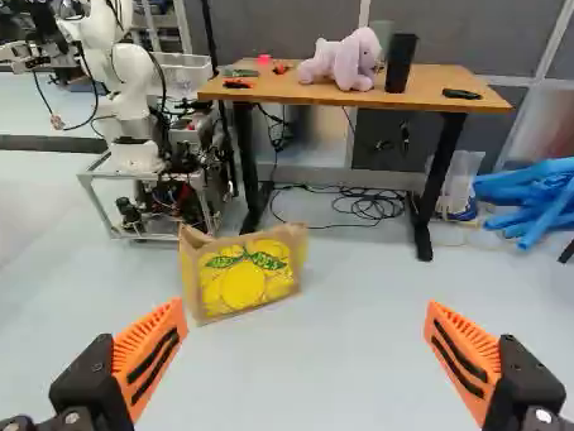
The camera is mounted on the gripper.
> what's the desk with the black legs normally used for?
working at, holding items
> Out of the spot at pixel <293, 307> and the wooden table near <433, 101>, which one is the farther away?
The spot at pixel <293, 307>.
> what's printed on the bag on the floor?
lemons with green leaves
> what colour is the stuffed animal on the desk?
The stuffed animal is pale pink-lilac.
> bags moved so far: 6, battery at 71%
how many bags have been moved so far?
6 bags have been moved so far.
